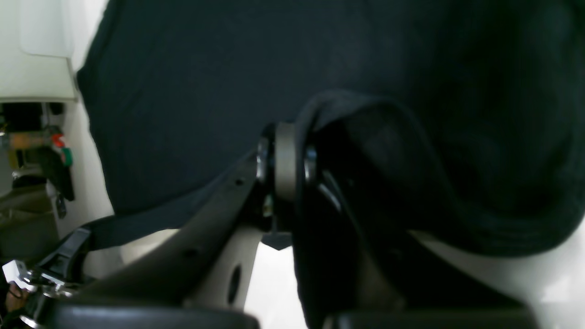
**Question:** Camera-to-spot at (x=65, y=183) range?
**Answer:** Roughly 0.723 m.

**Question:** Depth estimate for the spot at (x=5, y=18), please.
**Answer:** The spot at (x=5, y=18) sits about 0.484 m away.

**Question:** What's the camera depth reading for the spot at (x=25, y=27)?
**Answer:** Looks like 0.504 m.

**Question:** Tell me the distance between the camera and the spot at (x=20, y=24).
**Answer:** It's 0.499 m away.

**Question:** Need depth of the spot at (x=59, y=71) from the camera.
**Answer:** About 0.549 m from the camera.

